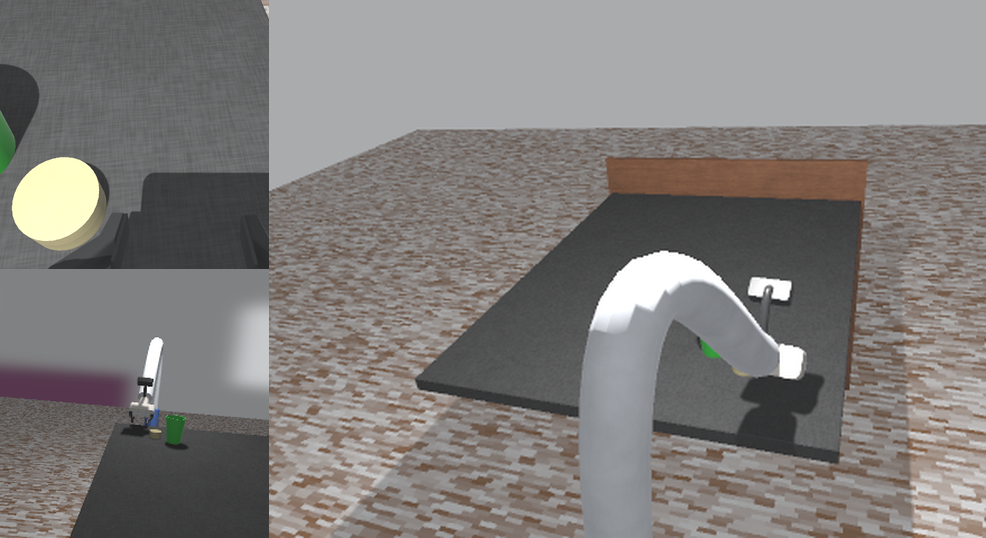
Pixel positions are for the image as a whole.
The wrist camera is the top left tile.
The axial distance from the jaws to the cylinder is 1 in.
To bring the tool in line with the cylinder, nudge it left.
